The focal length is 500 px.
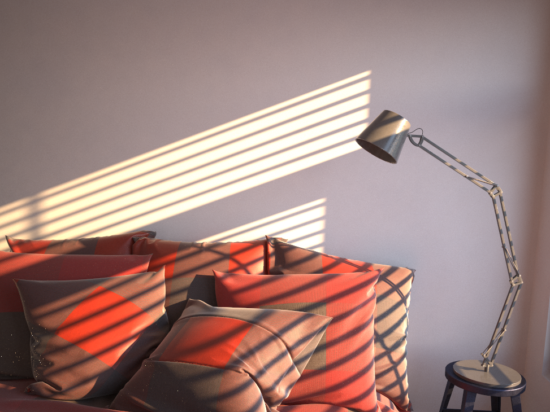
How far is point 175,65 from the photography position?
2616mm

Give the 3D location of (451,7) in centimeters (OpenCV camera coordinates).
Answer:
(85, -96, 249)

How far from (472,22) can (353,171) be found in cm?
91

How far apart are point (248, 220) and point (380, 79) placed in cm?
98

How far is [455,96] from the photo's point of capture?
2519 millimetres

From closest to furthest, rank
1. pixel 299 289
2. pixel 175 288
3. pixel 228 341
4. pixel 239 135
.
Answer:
pixel 228 341 < pixel 299 289 < pixel 175 288 < pixel 239 135

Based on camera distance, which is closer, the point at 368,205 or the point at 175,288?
the point at 175,288

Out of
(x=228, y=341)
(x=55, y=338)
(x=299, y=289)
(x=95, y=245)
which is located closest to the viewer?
(x=228, y=341)

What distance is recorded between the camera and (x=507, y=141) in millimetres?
2512

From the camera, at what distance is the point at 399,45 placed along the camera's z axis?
2.52 m

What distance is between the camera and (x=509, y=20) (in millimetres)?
2475

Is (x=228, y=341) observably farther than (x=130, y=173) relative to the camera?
No

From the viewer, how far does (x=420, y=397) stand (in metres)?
2.63

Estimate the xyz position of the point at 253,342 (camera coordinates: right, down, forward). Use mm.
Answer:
(-74, 475, 1710)

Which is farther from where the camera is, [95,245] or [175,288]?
[95,245]

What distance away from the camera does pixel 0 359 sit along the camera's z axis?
195 centimetres

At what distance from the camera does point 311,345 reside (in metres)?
1.84

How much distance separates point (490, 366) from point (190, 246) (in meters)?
1.47

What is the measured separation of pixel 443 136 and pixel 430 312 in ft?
2.99

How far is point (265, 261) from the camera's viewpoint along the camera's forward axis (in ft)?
7.87

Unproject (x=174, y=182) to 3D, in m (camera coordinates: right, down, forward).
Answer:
(-0.53, -0.13, 2.66)

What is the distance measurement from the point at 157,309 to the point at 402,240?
1286 millimetres

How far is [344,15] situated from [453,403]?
2085mm
